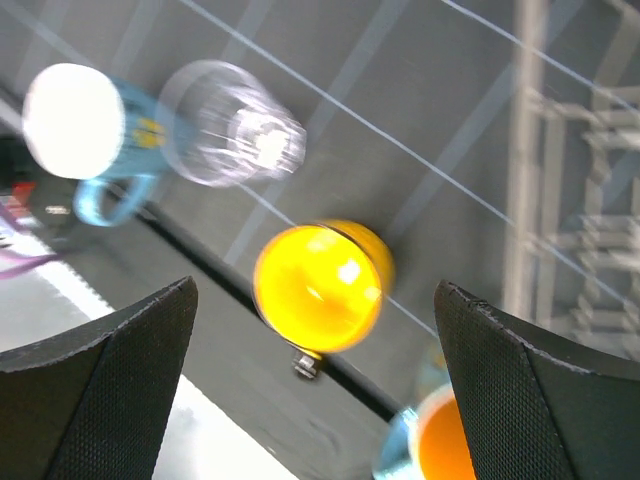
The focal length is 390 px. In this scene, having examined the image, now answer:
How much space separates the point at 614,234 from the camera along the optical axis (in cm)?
27.9

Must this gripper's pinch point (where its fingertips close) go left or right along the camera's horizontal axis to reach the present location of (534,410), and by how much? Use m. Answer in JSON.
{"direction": "right", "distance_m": 0.047}

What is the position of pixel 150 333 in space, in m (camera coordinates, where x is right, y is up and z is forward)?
(-0.048, -0.026, 0.109)

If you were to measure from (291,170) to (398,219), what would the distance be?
0.104 metres

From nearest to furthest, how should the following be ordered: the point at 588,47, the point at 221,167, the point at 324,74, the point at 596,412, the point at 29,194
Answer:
1. the point at 596,412
2. the point at 588,47
3. the point at 324,74
4. the point at 221,167
5. the point at 29,194

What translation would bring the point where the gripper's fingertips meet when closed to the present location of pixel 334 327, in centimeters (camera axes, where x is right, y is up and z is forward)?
(1.3, -4.9, 15.0)

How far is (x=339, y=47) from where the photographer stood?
0.326 m

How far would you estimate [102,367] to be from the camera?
8.6cm

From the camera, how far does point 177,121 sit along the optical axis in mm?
353

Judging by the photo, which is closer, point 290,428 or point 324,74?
point 324,74

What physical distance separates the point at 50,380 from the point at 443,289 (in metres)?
0.117

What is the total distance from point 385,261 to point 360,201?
0.064 metres

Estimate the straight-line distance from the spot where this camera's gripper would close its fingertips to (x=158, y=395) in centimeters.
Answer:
6.4

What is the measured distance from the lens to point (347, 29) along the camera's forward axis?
32.2cm

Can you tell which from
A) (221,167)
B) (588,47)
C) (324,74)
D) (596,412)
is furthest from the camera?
(221,167)

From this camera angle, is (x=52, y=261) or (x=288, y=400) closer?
(x=288, y=400)

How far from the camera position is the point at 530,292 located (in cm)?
30.1

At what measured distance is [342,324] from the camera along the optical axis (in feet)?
1.000

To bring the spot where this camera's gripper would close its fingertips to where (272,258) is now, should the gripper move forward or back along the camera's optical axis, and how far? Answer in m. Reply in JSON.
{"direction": "forward", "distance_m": 0.127}

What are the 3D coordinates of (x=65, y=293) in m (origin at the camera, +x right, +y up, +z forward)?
(-0.289, -0.061, 0.438)

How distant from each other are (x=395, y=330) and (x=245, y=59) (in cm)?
27.5

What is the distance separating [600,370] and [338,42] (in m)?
0.322

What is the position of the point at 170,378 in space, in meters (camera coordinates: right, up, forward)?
(-0.048, -0.044, 0.123)

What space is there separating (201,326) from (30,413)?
0.337 metres

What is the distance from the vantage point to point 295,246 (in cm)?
29.5

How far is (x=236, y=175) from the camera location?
13.87 inches
